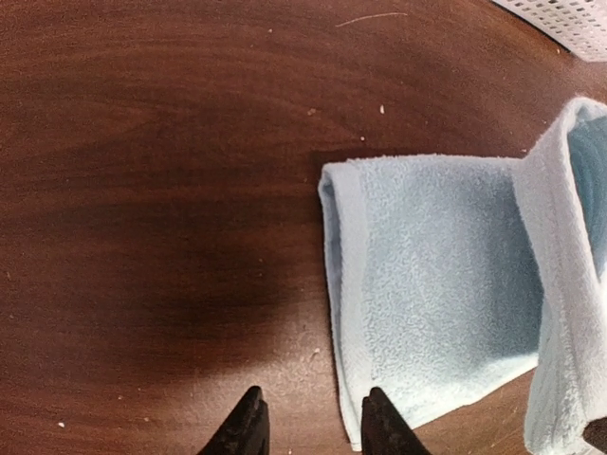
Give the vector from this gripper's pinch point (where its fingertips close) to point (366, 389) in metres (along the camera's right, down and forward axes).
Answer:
(0.027, 0.024, 0.054)

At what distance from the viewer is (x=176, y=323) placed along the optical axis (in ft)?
0.421

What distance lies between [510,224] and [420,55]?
11.4 centimetres

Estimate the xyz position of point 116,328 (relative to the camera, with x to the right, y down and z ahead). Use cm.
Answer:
(-8.7, 4.1, 12.0)

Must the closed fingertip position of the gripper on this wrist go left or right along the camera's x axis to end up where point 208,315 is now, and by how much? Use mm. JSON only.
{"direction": "left", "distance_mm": 46}

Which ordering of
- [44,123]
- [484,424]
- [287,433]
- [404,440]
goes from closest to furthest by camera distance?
[404,440] < [44,123] < [287,433] < [484,424]

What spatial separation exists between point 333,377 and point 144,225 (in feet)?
0.376

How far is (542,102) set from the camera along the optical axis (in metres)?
0.201

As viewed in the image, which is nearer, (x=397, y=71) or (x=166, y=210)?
(x=166, y=210)

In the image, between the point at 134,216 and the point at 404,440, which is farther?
the point at 134,216

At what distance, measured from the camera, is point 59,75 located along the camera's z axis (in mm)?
109

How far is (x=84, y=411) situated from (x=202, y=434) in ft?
0.201

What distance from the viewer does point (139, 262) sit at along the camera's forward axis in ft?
0.406

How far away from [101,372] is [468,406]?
218mm

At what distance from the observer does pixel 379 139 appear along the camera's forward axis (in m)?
0.155

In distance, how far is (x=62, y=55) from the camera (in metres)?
0.108

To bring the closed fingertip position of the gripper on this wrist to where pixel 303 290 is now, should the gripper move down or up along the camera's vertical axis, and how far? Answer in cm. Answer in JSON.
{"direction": "up", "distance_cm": 2.8}

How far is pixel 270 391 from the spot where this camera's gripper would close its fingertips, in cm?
5.6

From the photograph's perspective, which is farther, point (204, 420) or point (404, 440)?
point (204, 420)

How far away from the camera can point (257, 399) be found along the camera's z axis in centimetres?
8.5

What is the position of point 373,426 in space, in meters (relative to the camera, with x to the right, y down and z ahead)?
(0.017, 0.053, 0.078)

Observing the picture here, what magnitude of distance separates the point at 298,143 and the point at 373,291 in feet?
0.254

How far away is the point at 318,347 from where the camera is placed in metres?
0.147

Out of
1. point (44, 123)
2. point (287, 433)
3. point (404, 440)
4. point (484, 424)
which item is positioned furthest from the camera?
point (484, 424)

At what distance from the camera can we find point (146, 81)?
123 millimetres

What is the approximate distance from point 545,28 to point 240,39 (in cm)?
27.0

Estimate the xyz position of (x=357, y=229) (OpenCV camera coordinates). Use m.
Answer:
(0.021, -0.003, 0.143)
